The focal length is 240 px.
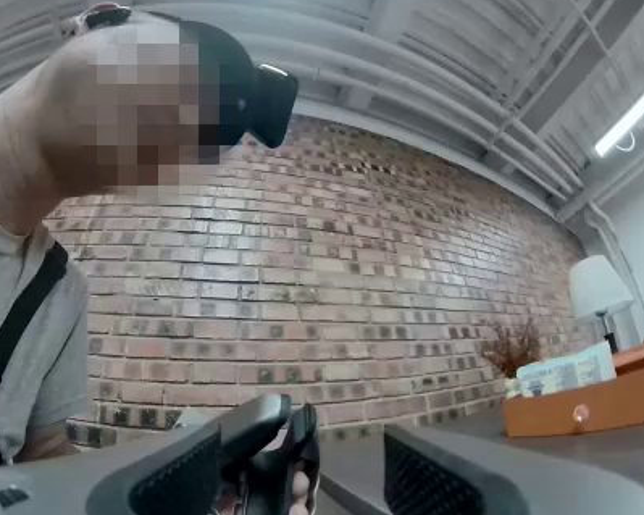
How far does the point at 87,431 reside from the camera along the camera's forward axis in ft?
1.048

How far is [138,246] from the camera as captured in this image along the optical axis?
62.7 cm

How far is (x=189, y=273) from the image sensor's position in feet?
2.076

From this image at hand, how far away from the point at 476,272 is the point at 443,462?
124.3cm

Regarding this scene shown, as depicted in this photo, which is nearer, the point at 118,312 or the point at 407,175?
the point at 118,312

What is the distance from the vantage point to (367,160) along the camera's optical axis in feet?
4.168

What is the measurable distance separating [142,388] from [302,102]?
1650 mm

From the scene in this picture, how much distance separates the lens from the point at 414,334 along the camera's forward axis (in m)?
0.765

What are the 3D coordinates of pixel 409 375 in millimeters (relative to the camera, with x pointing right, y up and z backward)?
(277, -351, -677)

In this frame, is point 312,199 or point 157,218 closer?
point 157,218

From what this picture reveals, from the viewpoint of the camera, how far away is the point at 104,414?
359 mm

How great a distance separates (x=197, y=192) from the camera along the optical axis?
0.804 meters

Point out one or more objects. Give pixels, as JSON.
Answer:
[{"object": "white shade", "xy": [599, 288]}]

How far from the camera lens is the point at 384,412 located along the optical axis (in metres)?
0.589

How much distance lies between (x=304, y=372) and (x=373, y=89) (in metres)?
1.587

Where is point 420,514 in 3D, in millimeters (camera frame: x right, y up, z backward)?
(43, -97, -60)

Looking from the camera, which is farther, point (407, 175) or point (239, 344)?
point (407, 175)

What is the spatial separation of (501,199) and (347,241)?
5.349 ft
